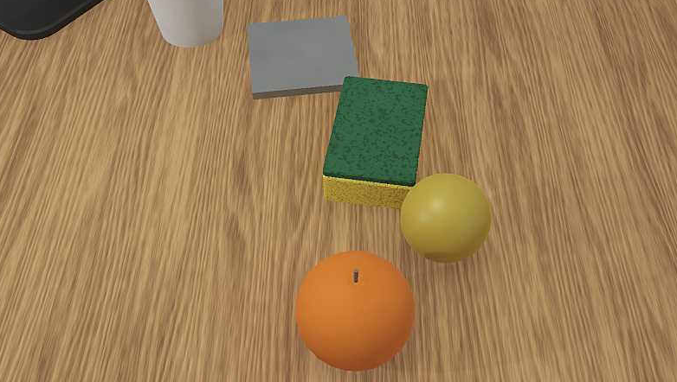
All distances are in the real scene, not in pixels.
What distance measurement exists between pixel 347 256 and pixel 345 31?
0.265 meters

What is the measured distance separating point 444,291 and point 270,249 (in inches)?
4.58

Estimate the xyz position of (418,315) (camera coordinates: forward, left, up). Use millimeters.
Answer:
(454, -49, -76)

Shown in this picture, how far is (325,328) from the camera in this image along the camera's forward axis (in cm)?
39.2

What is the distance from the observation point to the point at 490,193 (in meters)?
0.514

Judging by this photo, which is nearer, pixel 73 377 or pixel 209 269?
pixel 73 377

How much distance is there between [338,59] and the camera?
1.946 feet

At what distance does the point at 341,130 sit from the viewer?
508 millimetres

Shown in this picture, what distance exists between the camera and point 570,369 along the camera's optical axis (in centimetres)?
43.1

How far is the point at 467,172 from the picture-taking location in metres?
0.526

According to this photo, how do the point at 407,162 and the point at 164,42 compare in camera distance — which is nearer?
the point at 407,162

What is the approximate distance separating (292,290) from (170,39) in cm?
26.4

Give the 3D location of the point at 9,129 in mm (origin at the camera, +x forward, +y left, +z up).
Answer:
(556, 250, 47)

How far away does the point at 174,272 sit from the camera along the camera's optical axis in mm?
474

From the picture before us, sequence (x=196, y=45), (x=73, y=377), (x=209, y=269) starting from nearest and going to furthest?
(x=73, y=377), (x=209, y=269), (x=196, y=45)

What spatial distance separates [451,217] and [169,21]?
297mm

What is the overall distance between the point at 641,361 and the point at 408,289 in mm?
148

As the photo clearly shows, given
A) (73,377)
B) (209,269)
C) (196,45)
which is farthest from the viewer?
(196,45)

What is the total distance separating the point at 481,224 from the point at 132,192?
0.243 metres

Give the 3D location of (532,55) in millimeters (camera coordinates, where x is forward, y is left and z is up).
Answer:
(605, -159, 111)

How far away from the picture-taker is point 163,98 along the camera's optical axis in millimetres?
577

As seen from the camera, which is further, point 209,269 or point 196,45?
point 196,45

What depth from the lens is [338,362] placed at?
15.76 inches
